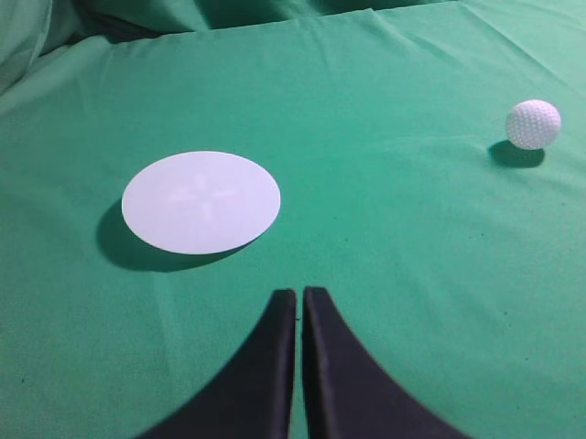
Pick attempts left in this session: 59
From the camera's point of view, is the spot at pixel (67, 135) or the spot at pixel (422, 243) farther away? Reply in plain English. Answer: The spot at pixel (67, 135).
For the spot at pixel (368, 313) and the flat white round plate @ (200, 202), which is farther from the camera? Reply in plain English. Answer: Probably the flat white round plate @ (200, 202).
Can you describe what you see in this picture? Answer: I see a flat white disc and a dimpled white ball on a green surface, with two dark gripper fingers at the bottom edge.
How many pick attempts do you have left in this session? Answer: I have 59 pick attempts left.
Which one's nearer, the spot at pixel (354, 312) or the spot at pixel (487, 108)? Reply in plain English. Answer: The spot at pixel (354, 312) is closer.
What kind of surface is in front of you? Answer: It is a smooth, plain green surface that looks like a cloth or sheet.
